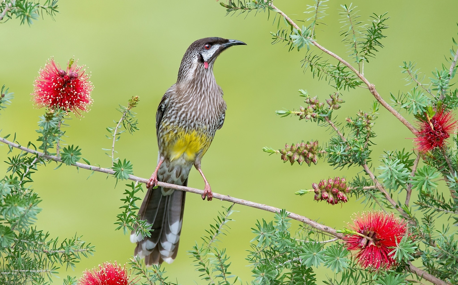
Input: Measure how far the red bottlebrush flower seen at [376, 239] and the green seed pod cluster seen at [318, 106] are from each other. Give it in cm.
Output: 15.6
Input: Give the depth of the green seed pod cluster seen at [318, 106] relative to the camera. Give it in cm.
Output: 64.5
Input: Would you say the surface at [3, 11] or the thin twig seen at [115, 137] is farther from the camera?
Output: thin twig seen at [115, 137]
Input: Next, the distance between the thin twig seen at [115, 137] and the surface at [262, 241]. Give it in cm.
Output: 22.0
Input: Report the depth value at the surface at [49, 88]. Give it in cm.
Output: 61.5
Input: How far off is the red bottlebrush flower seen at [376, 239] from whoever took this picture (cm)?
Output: 58.8
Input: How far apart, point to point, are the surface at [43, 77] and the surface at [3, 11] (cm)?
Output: 7.6
